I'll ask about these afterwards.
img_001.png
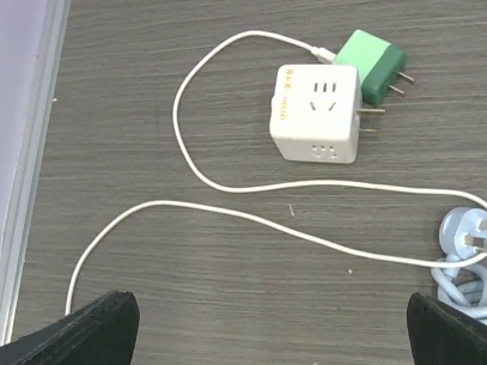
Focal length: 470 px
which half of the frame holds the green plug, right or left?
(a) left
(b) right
(b) right
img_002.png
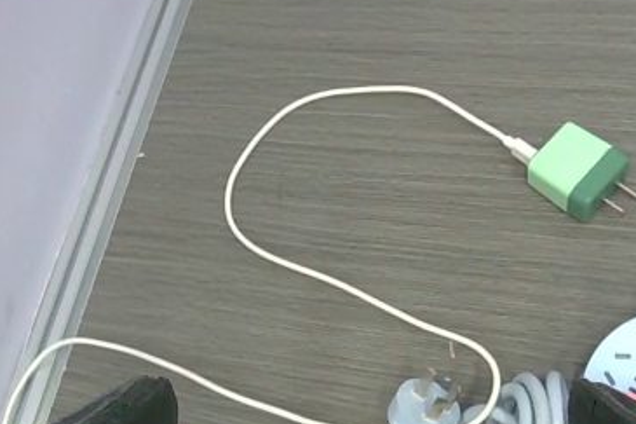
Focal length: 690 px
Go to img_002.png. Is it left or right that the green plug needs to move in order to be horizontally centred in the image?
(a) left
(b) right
(a) left
